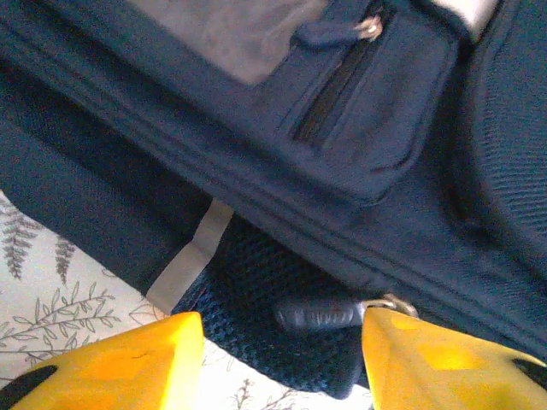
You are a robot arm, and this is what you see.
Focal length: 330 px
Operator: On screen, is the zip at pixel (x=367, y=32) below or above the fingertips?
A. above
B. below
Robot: A
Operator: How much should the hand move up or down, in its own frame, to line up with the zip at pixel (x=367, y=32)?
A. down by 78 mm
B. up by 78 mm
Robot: B
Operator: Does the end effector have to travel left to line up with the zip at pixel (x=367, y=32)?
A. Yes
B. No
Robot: B
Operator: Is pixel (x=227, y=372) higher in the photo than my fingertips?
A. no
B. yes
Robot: A
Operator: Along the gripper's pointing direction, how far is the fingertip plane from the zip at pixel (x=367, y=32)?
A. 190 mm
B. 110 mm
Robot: B
